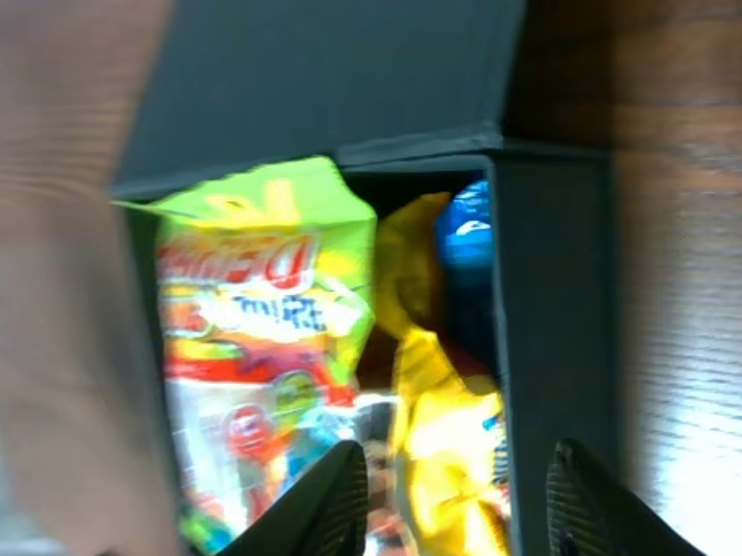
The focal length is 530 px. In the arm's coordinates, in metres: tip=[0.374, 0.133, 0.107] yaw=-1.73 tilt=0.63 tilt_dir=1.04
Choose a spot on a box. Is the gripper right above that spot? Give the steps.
Box: at (365, 82)
Where the gripper would land: (634, 329)
Error right in the picture: about -0.059 m
Error up in the picture: about 0.080 m
Picture right, in the arm's axes = (cos(yaw), sin(yaw)) = (cos(-1.73), sin(-1.73)) = (-0.159, -0.987)
Picture up, in the arm's axes = (-sin(yaw), cos(yaw)) = (0.987, -0.159)
Move = error right * picture right + error up * picture up = -0.059 * (-0.159, -0.987) + 0.080 * (0.987, -0.159) = (0.088, 0.046) m
Goal = tip + move = (0.374, 0.133) + (0.088, 0.046) = (0.462, 0.179) m
Length of the move = sqrt(0.088^2 + 0.046^2) = 0.099 m
Lined up (within 0.02 m)? 0.099 >= 0.02, so no
